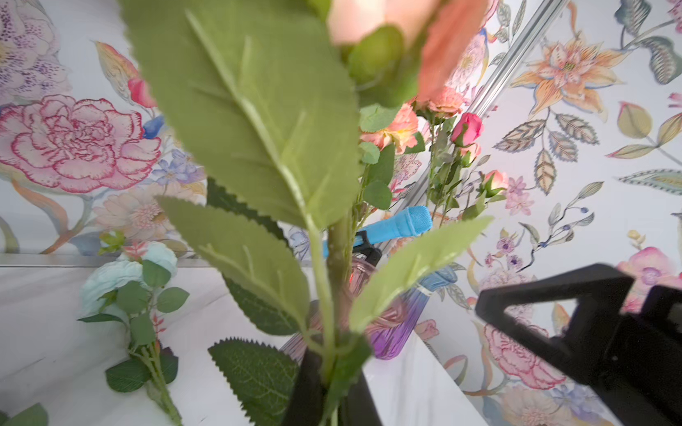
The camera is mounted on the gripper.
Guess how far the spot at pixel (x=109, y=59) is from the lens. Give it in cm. ~30.1 centimetres
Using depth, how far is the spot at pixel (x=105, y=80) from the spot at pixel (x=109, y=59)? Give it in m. ~0.024 metres
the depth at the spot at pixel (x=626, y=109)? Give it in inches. ~23.5 inches
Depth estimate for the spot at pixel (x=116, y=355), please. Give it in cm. ~32.3 centimetres
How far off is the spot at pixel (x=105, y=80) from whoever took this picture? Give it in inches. ~12.2 inches
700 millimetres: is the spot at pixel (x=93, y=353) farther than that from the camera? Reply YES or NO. NO
